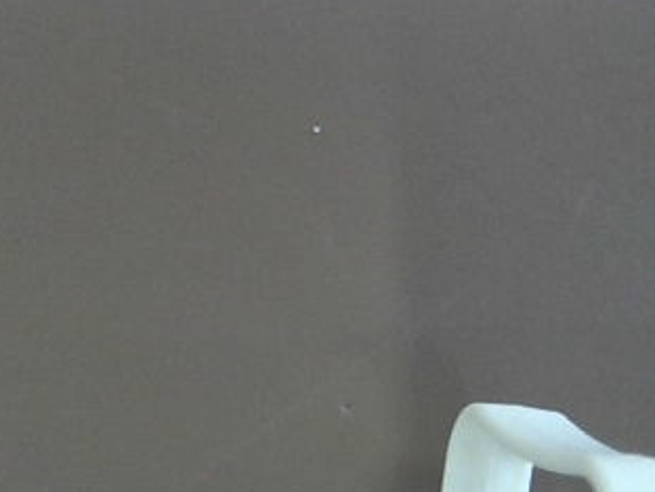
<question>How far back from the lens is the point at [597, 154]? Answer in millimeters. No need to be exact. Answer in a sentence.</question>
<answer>The point at [597, 154] lies at roughly 223 mm from the camera.</answer>
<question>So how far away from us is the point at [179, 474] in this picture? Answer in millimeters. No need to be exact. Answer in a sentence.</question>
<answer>Measured from the camera, the point at [179, 474] is 205 mm away.</answer>
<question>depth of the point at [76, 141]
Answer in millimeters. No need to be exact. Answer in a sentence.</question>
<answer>Relative to the camera, the point at [76, 141] sits at a depth of 201 mm.</answer>
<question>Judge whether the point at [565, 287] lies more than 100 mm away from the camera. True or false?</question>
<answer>True.</answer>
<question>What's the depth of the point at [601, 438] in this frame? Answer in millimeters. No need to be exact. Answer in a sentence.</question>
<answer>The estimated depth of the point at [601, 438] from the camera is 223 mm.</answer>
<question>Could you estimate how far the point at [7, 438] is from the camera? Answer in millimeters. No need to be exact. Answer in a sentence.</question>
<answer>The depth of the point at [7, 438] is 198 mm.</answer>
